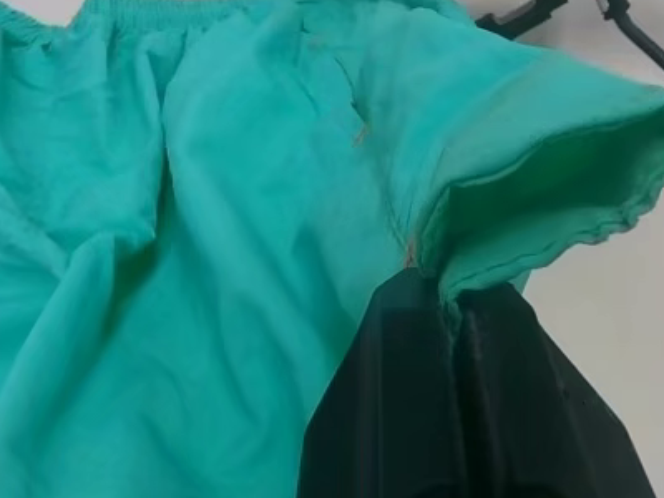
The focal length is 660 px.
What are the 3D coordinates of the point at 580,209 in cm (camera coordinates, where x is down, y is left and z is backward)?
(-0.5, -3.2, -8.1)

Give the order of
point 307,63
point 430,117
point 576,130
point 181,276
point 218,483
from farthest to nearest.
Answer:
1. point 307,63
2. point 181,276
3. point 218,483
4. point 430,117
5. point 576,130

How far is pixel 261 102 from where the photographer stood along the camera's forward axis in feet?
0.879

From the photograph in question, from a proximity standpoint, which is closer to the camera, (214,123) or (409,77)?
(409,77)

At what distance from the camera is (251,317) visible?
191 mm

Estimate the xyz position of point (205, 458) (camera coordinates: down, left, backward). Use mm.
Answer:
(55, 32, -174)

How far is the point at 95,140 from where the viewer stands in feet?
0.896

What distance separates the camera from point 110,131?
276mm

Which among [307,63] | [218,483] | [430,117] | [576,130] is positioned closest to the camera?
[576,130]

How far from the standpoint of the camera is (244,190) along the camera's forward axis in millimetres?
233

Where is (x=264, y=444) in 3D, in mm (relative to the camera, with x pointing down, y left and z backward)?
(51, 17, -173)

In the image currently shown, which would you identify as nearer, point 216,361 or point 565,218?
point 565,218

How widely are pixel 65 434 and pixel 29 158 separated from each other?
13.6cm

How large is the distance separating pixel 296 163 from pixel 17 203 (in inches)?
4.04

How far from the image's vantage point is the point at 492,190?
3.19 inches

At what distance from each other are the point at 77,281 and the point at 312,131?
4.16 inches

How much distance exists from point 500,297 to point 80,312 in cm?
15.4

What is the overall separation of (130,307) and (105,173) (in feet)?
0.231

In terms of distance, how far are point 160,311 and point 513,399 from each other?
16.3 centimetres

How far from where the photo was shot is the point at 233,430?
0.178 m

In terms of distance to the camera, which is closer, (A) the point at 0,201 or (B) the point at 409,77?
(B) the point at 409,77

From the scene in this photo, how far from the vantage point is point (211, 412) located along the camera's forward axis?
183 millimetres

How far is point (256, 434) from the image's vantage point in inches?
6.89
